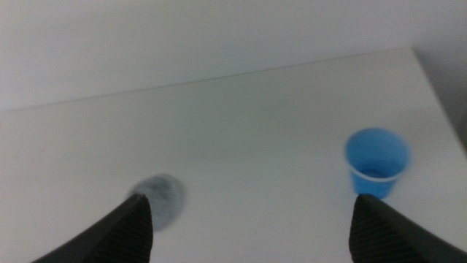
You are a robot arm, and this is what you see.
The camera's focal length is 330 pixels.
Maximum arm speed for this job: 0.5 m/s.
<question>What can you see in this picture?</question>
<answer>A blurry view of a pale tabletop with a blue cup and a rounded grey object on it, and two dark gripper fingers at the bottom edge.</answer>
<question>What's the spacing between the jaw tips and the cup seen at (377, 162)? I need it in mm. Answer in a sentence.</question>
<answer>From the end effector fingertips to the cup seen at (377, 162) it is 349 millimetres.</answer>
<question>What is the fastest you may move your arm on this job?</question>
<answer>I may move my arm at up to 0.5 m/s.</answer>
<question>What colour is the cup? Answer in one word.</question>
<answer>Blue</answer>
